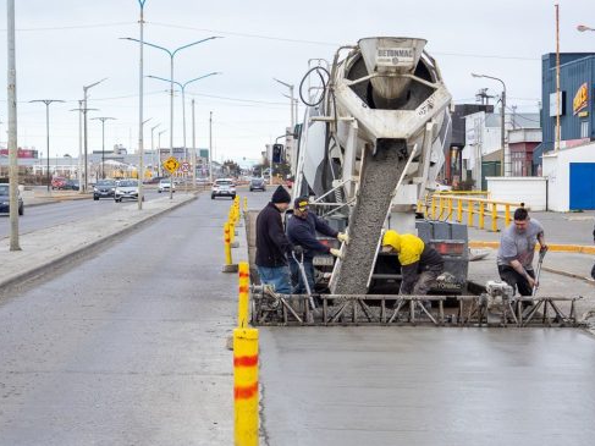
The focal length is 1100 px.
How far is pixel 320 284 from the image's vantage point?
14.8 meters

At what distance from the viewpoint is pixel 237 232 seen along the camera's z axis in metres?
31.0

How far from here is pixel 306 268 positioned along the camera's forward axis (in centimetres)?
1445

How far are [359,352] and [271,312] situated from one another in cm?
238

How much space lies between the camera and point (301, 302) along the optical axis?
44.2ft

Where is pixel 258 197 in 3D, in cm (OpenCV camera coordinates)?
(-273, -179, 7688)

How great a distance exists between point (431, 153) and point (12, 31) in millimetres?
12796

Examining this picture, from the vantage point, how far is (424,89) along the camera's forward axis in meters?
13.8

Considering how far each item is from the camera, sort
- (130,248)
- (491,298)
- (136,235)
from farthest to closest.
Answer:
(136,235)
(130,248)
(491,298)

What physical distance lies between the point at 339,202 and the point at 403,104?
183 centimetres

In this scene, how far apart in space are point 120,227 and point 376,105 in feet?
68.4

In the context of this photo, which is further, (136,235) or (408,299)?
(136,235)

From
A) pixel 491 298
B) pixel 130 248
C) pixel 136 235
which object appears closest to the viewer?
pixel 491 298

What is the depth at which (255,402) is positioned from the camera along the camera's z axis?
5.65 m

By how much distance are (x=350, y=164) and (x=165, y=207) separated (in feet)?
132

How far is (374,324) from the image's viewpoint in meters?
13.0

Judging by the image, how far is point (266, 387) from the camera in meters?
9.25

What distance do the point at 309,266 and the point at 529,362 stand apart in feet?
14.5

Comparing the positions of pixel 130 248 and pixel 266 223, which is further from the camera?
pixel 130 248

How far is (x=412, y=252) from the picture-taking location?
13738 mm

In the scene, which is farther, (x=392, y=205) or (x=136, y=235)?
(x=136, y=235)

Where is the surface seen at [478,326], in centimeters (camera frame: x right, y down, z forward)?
(214, 123, 1306)

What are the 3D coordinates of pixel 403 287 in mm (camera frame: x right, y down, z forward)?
(1331, 811, 13793)
